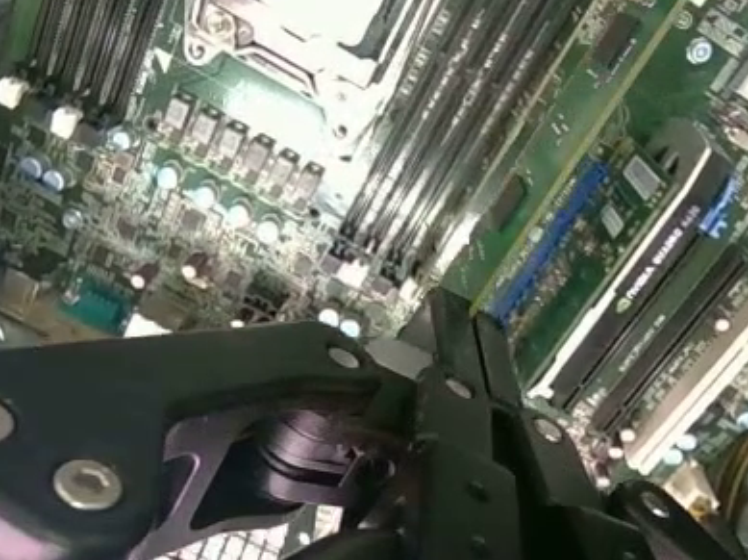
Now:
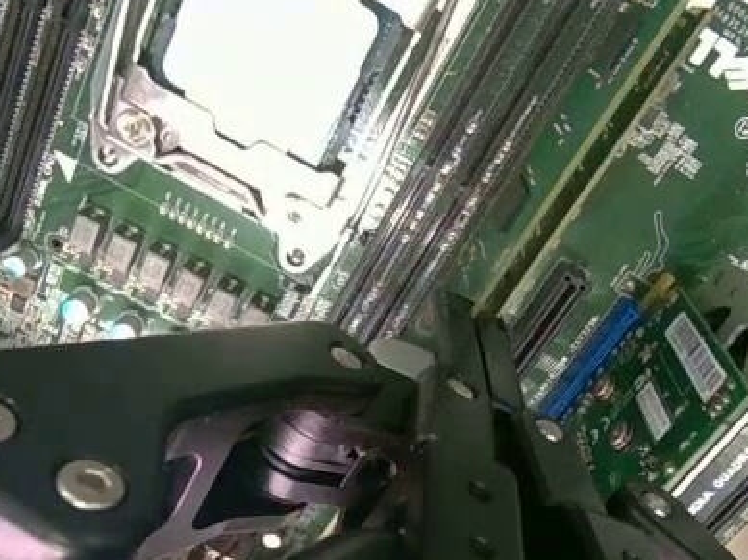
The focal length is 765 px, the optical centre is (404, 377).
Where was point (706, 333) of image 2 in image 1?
[652, 164]
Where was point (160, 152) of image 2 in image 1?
[238, 46]
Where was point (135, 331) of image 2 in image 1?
[213, 195]
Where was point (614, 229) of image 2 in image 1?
[586, 104]
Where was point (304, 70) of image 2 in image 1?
out of view
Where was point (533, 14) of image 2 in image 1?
out of view
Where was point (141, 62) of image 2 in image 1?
out of view
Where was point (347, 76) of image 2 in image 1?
out of view
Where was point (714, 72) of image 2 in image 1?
out of view
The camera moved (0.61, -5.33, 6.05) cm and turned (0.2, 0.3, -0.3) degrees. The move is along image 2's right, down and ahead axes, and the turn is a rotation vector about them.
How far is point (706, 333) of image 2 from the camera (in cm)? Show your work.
Same point in image 1: (652, 164)
Lens distortion: small
Without the rotation = (652, 164) rotated by (-0.2, -0.3, 0.3) degrees = (648, 169)
Parallax in y = 169 - 333 = -164 px
Pixels from centre = 169 - 377 = -208 px
Depth = (focal length * move down - pixels from centre * move ahead) / parallax = (765 * (-5.33) - (-208) * 6.05) / (-164) = (-4077.45 - (-1258.4)) / (-164) = -2819.05 / (-164) = 17.2 cm
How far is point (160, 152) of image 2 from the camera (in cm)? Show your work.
Same point in image 1: (238, 46)
Lens distortion: small
Without the rotation = (238, 46) rotated by (-0.2, -0.3, 0.3) degrees = (236, 48)
Parallax in y = 48 - 152 = -104 px
Pixels from centre = 48 - 377 = -329 px
Depth = (focal length * move down - pixels from centre * move ahead) / parallax = (765 * (-5.33) - (-329) * 6.05) / (-104) = (-4077.45 - (-1990.45)) / (-104) = -2087 / (-104) = 20.1 cm
